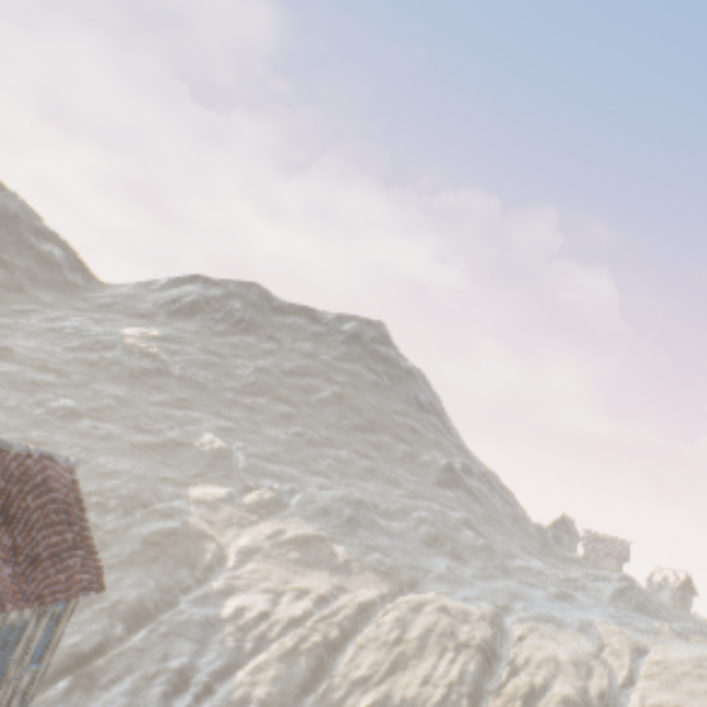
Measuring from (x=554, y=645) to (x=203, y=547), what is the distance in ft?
86.7

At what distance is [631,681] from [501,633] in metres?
9.80

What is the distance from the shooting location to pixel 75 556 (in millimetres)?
23564

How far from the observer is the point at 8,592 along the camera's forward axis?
18389mm

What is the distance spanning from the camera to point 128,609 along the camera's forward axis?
50861 mm

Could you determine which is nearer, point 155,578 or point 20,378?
point 155,578

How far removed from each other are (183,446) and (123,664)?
35780 millimetres

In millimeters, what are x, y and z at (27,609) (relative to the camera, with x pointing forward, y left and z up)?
(20627, 7113, -5788)

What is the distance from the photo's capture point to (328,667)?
50.9 meters

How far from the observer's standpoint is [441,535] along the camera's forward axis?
80765 mm

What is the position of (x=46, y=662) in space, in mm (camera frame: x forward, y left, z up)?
(23926, 7714, -8126)

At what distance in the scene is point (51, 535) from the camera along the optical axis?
73.1 feet

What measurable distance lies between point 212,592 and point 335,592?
952 cm

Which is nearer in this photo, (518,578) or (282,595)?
(282,595)

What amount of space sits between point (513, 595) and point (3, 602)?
59.3 m

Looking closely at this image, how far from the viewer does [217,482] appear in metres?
75.7

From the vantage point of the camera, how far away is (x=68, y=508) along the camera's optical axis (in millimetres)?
24260

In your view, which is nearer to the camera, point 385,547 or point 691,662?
point 691,662

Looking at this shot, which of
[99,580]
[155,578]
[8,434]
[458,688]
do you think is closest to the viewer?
[99,580]

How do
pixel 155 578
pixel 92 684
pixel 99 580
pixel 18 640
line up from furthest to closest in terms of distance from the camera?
pixel 155 578 → pixel 92 684 → pixel 99 580 → pixel 18 640

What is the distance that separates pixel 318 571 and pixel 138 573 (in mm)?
14105

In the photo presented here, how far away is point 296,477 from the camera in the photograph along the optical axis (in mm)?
84404

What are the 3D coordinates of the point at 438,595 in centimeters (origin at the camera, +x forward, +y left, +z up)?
(6172, -742, -1851)
